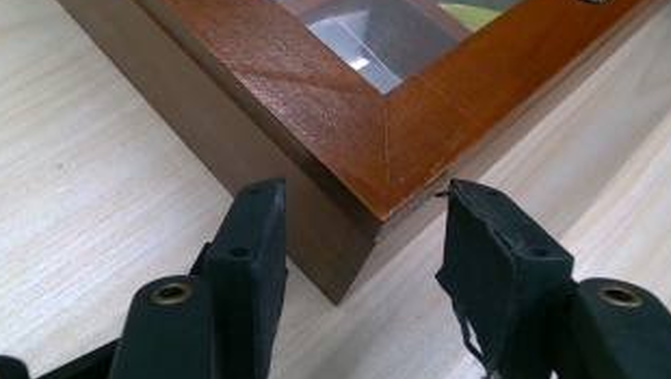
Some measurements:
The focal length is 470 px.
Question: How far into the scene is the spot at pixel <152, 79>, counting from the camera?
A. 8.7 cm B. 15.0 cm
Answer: B. 15.0 cm

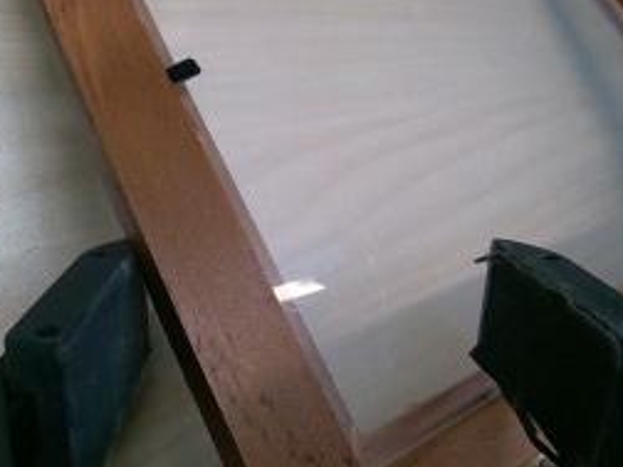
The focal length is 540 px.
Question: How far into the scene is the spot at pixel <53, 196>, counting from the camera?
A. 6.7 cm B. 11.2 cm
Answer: B. 11.2 cm

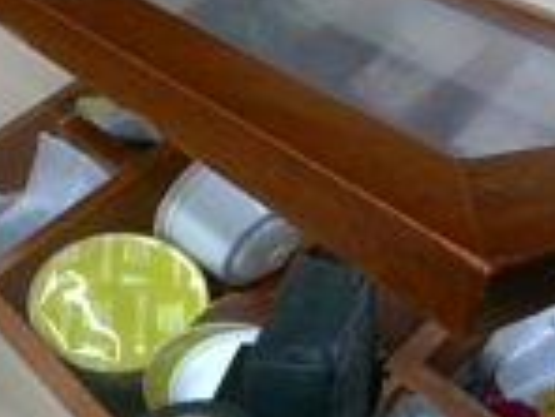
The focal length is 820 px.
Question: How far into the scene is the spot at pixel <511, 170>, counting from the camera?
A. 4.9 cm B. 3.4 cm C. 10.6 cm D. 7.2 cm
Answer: C. 10.6 cm

